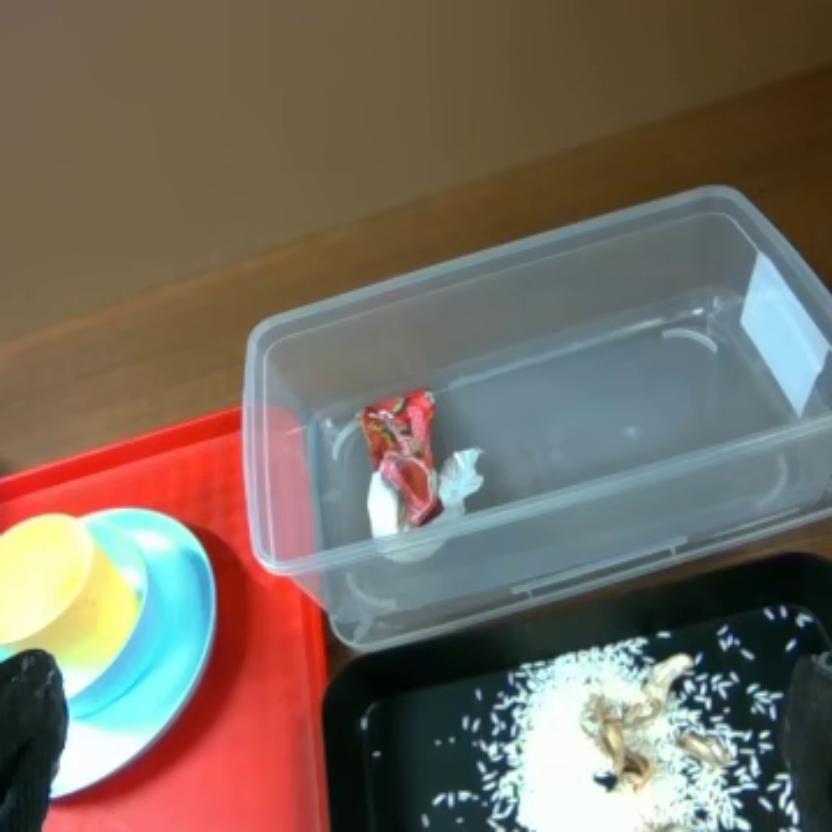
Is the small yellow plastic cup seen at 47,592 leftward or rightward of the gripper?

left

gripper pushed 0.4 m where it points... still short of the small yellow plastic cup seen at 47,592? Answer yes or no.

no

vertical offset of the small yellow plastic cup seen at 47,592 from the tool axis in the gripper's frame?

0.182 m down

